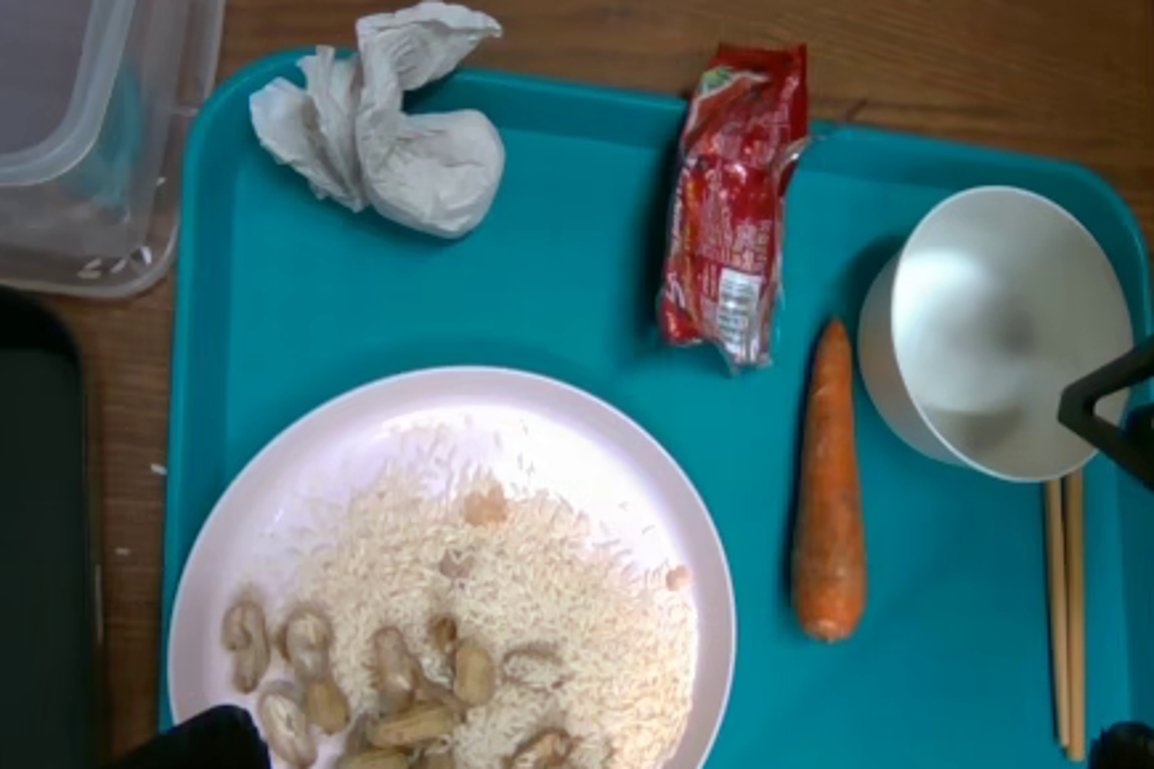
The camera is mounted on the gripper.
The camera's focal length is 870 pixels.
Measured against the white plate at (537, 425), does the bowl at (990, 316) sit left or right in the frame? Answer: right
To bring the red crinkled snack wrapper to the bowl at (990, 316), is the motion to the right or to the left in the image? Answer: right
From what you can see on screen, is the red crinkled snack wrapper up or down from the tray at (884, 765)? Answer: up
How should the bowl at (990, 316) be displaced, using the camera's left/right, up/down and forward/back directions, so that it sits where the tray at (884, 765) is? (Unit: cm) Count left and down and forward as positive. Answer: (5.2, 19.0, -2.2)
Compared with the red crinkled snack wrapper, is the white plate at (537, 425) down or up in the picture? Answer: down
